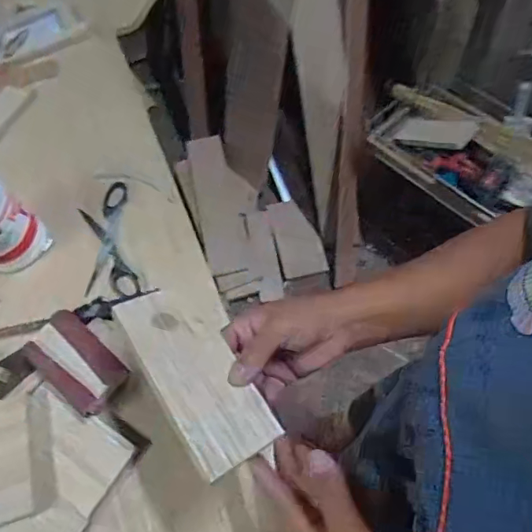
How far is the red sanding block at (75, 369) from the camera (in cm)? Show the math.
Opposite edges: (40, 329), (110, 398)
Real size across the view ≈ 9.9 cm
Apparent size = √((110 − 40)² + (398 − 329)²) = 98 px
Focal length ≈ 480 px
Distance = focal length × real size / apparent size = 480 × 9.9 / 98 = 48.5 cm
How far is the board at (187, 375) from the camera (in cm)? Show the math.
Opposite edges: (144, 294), (246, 459)
Real size across the view ≈ 15.0 cm
Apparent size = √((246 − 144)² + (459 − 294)²) = 194 px
Distance = focal length × real size / apparent size = 480 × 15.0 / 194 = 37.1 cm
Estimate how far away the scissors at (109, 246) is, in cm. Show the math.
Opposite edges: (115, 181), (130, 294)
Real size across the view ≈ 13.7 cm
Apparent size = √((130 − 115)² + (294 − 181)²) = 114 px
Distance = focal length × real size / apparent size = 480 × 13.7 / 114 = 57.7 cm
